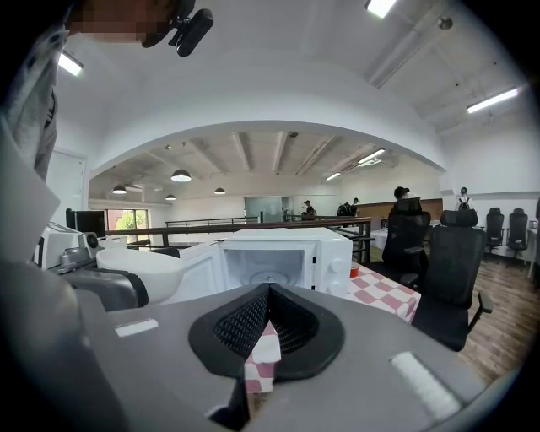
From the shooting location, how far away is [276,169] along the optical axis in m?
5.050

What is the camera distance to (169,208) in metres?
4.888

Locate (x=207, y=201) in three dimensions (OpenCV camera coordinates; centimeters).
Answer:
(-261.2, -74.5, 501.8)

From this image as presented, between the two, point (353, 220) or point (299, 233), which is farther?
point (353, 220)

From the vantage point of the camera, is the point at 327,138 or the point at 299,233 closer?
the point at 299,233

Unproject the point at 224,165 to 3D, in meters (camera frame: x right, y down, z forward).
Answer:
(-1.882, -2.205, 4.902)

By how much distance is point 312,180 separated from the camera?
5228mm

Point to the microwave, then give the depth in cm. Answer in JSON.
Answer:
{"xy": [278, 266], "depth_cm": 64.1}

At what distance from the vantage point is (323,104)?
126.2 cm

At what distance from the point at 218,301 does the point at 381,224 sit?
8.689 ft

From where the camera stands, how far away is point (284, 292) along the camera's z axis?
86 mm

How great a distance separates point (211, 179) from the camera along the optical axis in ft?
16.407

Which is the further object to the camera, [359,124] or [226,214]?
[226,214]

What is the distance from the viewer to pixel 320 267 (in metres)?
0.356

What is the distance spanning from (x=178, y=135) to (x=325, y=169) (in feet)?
17.864

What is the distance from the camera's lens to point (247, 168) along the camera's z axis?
5.015 metres

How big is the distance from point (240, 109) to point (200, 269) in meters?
1.668

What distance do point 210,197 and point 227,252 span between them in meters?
5.228
